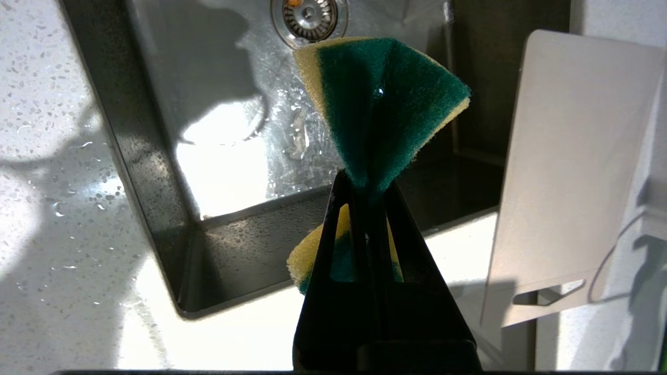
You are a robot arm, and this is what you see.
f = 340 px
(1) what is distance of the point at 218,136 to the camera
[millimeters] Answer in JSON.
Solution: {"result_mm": 484}
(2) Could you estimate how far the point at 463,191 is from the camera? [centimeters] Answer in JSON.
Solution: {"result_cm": 47.7}
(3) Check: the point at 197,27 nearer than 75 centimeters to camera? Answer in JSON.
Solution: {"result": true}
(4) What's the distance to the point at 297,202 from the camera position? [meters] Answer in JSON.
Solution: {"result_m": 0.542}
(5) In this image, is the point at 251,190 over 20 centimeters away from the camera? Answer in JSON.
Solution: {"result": true}
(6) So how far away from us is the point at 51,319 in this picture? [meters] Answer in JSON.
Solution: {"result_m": 0.262}
